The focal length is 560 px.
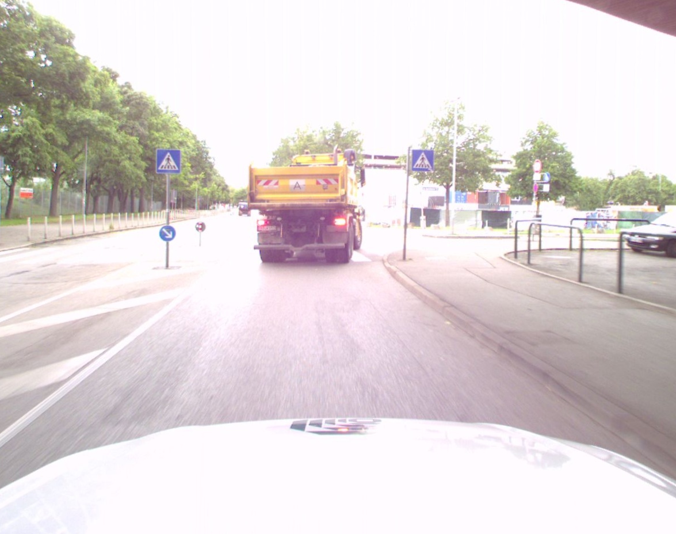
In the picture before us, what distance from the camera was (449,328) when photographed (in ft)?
22.7

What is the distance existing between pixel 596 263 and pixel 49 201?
44271 millimetres

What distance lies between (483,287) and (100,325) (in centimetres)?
595

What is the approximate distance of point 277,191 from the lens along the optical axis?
1400cm

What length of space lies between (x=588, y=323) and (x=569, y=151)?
44290 mm

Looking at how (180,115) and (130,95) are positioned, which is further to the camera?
(180,115)

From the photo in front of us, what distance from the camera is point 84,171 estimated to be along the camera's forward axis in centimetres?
4836

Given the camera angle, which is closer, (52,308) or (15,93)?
(52,308)

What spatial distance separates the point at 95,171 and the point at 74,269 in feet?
130

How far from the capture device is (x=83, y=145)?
46.1m

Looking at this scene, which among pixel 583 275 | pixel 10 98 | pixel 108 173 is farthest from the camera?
pixel 108 173

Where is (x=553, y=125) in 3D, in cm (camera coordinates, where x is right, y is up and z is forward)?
(1857, 1212, 4745)

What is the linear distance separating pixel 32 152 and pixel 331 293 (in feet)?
106

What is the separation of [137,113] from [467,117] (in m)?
36.2

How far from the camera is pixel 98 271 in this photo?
509 inches

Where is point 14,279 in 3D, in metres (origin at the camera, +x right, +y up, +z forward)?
(-6.73, -0.23, 11.57)

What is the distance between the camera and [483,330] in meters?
6.36

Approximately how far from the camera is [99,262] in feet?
49.3

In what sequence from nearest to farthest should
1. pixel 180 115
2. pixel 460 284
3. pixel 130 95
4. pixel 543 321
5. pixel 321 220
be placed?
pixel 543 321
pixel 460 284
pixel 321 220
pixel 130 95
pixel 180 115

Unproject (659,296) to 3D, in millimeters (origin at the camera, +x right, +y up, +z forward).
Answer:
(5094, -419, 9040)

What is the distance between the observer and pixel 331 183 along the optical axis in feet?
45.6

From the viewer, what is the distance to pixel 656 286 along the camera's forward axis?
34.0 ft

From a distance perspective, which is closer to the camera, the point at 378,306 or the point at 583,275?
the point at 378,306
